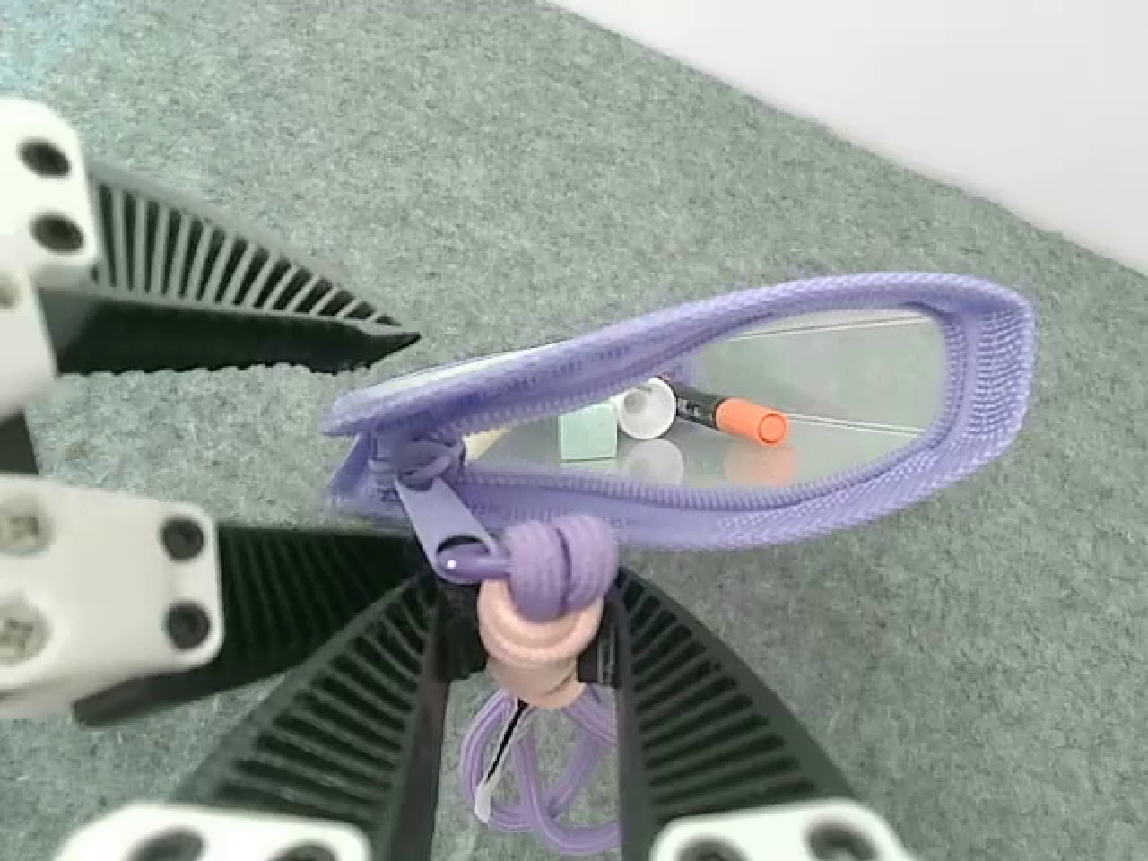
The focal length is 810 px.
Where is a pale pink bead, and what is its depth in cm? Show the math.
Pixel: (533, 650)
Edges: (482, 637), (579, 656)
Size in the image = √((579 − 482)² + (656 − 637)²) = 99 px
True size ≈ 1.5 cm
Depth = focal length × true size / size in the image = 810 × 1.5 / 99 = 12.3 cm
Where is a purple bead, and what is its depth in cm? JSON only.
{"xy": [547, 555], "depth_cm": 11.5}
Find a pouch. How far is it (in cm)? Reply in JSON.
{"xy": [843, 377], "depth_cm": 36.7}
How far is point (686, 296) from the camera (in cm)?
36.8
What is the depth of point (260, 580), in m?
0.137
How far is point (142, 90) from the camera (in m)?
0.371
